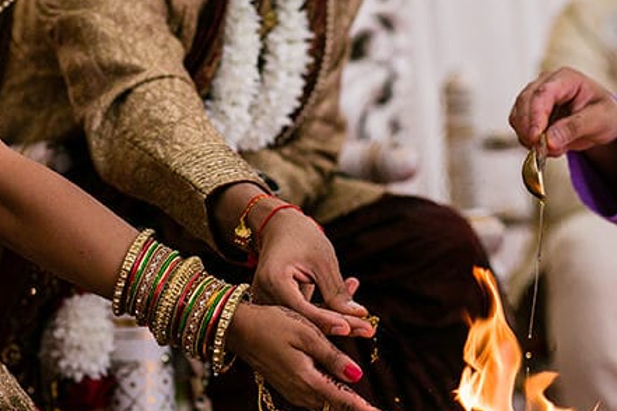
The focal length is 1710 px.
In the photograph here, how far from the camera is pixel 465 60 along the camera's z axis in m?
5.73

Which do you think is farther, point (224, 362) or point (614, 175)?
point (614, 175)

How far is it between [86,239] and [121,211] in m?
0.69

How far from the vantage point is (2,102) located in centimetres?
259

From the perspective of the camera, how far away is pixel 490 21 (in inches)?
226

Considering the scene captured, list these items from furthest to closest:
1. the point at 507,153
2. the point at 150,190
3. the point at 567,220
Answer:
the point at 507,153 > the point at 567,220 > the point at 150,190

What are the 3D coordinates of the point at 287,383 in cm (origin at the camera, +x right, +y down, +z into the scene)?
(-2, 17, 167)

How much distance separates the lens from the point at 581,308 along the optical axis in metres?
3.74

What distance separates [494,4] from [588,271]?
2.16 metres

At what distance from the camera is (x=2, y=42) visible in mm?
2660

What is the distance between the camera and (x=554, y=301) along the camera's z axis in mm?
3843

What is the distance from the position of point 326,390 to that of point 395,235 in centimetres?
93

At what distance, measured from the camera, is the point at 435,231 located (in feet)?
8.41

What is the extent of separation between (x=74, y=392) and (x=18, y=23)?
56 centimetres

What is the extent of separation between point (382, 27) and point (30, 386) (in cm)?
107

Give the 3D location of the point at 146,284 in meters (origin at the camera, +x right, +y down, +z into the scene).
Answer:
(-0.16, 0.08, 1.73)

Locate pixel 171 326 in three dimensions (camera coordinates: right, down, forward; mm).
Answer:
(-138, 122, 1725)

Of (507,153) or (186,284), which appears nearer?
(186,284)

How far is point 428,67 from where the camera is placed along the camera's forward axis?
5580 millimetres

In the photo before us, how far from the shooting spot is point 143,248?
174 cm

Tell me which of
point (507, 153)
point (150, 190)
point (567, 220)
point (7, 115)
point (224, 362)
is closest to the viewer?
point (224, 362)

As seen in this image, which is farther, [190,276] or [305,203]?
[305,203]

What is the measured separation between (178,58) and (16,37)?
0.35 meters
